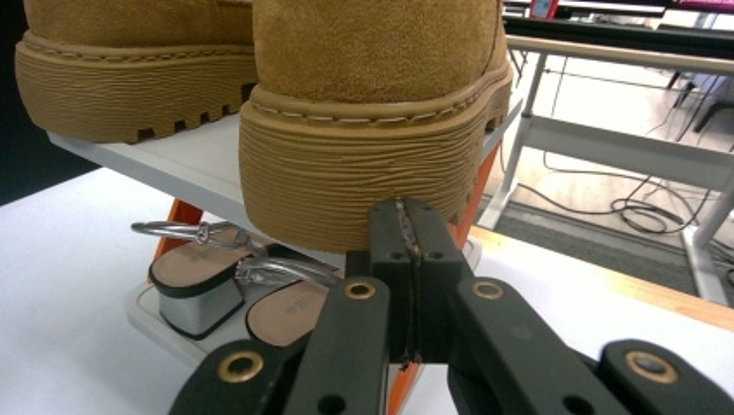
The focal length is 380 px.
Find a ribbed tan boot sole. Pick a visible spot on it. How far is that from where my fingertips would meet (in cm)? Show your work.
Where the fingertips would meet: pixel (395, 228), depth ~ 11.2 cm
Ribbed tan boot sole: pixel (103, 94), depth ~ 18.1 cm
Forward = object depth - fingertip depth = 18.1 - 11.2 = 6.9 cm
Right of the fingertips ~ -13.6 cm
Down from the fingertips ~ -6.1 cm
Total distance = sqrt(forward**2 + right**2 + down**2) = sqrt(6.9**2 + (-13.6)**2 + (-6.1)**2) = 16.4 cm
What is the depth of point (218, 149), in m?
0.201
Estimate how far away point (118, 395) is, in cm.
25.6
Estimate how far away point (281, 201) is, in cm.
12.2
